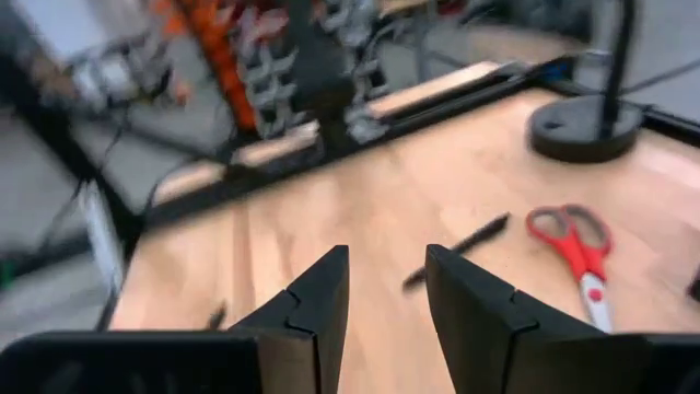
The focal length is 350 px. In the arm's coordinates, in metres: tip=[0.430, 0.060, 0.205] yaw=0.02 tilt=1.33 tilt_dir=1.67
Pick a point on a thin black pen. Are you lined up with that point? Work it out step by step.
Thin black pen: at (485, 232)
Spot straight below the gripper: below the picture
Offset right in the picture ~ 0.078 m
Offset up in the picture ~ 0.213 m
Picture right, in the arm's axes = (cos(yaw), sin(yaw)) = (cos(0.02), sin(0.02)) = (1.000, 0.020)
Picture up, in the arm's axes = (-sin(yaw), cos(yaw)) = (-0.020, 1.000)
Move = offset right * picture right + offset up * picture up = 0.078 * (1.000, 0.020) + 0.213 * (-0.020, 1.000) = (0.074, 0.215) m
Target = tip + move = (0.430, 0.060) + (0.074, 0.215) = (0.504, 0.275) m
Length of the move = sqrt(0.074**2 + 0.215**2) = 0.227 m
Lined up (within 0.02 m)? 0.227 >= 0.02, so no
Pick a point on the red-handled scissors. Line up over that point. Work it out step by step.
Red-handled scissors: at (578, 243)
Spot straight below the gripper: below the picture
Offset right in the picture ~ 0.152 m
Offset up in the picture ~ 0.171 m
Picture right, in the arm's axes = (cos(yaw), sin(yaw)) = (cos(0.02), sin(0.02)) = (1.000, 0.020)
Picture up, in the arm's axes = (-sin(yaw), cos(yaw)) = (-0.020, 1.000)
Move = offset right * picture right + offset up * picture up = 0.152 * (1.000, 0.020) + 0.171 * (-0.020, 1.000) = (0.149, 0.174) m
Target = tip + move = (0.430, 0.060) + (0.149, 0.174) = (0.579, 0.234) m
Length of the move = sqrt(0.149**2 + 0.174**2) = 0.229 m
Already lined up (within 0.02 m)? 0.229 >= 0.02, so no
